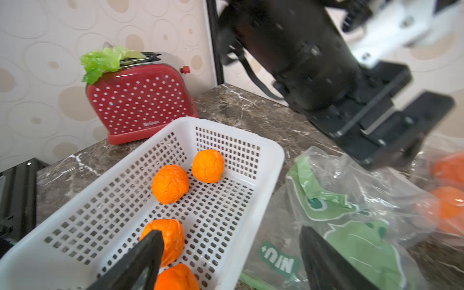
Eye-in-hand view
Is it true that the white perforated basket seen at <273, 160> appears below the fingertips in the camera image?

Nope

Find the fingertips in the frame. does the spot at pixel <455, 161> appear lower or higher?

Higher

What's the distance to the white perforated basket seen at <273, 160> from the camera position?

~29.8 cm

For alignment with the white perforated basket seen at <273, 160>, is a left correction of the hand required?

Nope

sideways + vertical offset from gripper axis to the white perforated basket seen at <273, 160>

Right: 7.5 cm and down: 7.0 cm

